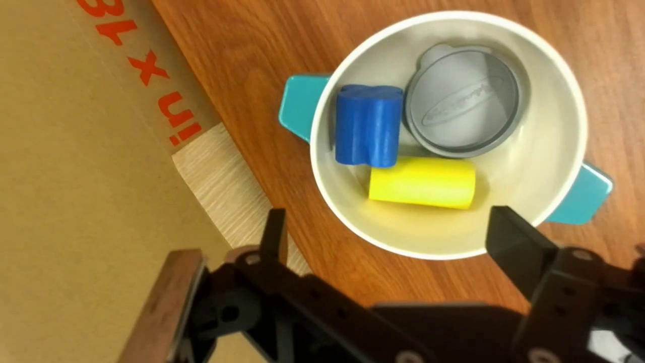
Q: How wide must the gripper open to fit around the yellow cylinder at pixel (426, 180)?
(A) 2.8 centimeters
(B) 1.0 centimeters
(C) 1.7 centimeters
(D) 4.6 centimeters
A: A
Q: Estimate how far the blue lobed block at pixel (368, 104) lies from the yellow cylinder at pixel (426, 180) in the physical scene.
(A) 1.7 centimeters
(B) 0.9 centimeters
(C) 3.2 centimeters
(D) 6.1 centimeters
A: D
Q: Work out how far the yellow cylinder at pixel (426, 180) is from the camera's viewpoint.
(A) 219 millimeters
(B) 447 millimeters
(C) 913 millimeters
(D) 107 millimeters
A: A
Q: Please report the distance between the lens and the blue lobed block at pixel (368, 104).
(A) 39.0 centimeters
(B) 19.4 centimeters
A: B
